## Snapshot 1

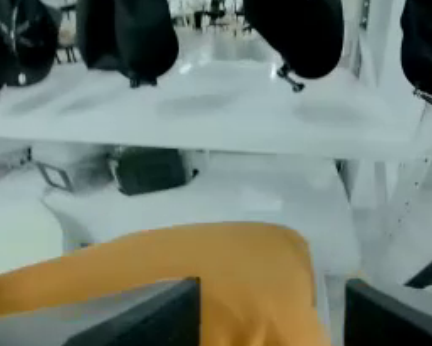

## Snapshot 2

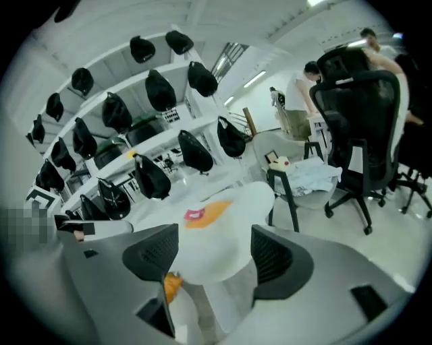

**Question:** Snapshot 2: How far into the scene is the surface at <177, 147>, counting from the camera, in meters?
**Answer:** 1.097 m

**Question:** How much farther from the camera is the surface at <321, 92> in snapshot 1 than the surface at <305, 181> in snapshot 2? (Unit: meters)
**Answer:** 0.157 m

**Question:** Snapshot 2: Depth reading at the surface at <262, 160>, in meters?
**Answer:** 0.667 m

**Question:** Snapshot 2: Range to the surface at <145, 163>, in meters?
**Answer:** 0.451 m

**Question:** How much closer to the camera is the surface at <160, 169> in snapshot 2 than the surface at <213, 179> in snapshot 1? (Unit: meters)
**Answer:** 0.550 m

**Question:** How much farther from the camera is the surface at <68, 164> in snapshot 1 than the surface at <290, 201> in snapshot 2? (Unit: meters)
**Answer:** 0.503 m

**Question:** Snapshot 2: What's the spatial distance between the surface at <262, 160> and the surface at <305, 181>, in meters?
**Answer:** 0.307 m

